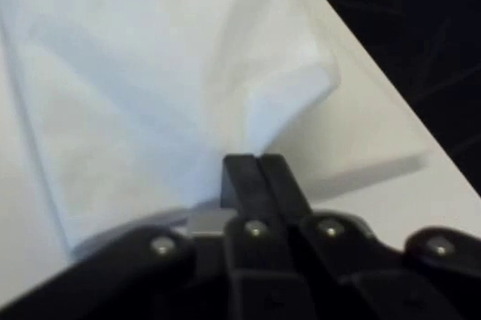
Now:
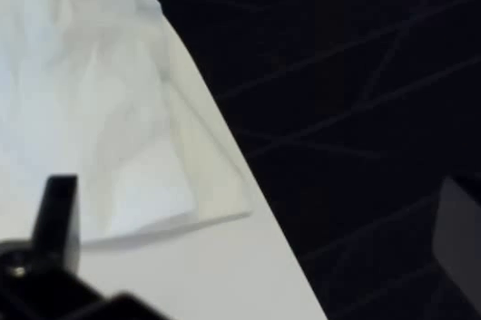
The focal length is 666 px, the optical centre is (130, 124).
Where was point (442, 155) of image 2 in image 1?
hidden
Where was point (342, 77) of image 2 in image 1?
hidden
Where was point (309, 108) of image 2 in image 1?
hidden
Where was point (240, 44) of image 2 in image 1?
hidden
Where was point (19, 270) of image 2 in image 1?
on the gripper
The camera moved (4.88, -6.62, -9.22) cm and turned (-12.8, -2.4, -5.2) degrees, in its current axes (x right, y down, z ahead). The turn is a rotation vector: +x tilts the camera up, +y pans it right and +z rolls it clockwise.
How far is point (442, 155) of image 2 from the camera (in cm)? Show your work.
Match in image 1: hidden, so can't triangulate
Estimated depth: about 125.6 cm
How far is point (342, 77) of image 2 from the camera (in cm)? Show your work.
Match in image 1: hidden, so can't triangulate
Estimated depth: about 125.0 cm
